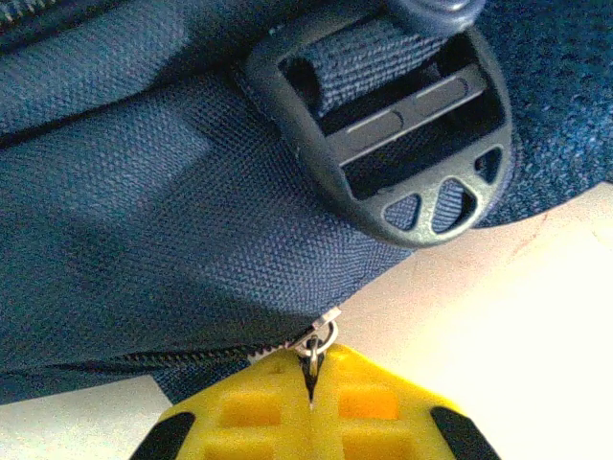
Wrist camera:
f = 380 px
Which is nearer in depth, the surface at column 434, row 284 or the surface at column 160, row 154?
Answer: The surface at column 160, row 154.
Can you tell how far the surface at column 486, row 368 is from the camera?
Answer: About 122 millimetres.
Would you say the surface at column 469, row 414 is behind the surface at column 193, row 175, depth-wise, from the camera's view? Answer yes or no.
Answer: Yes.
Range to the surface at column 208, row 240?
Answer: About 68 millimetres.
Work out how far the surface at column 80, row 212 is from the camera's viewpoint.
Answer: About 65 millimetres.
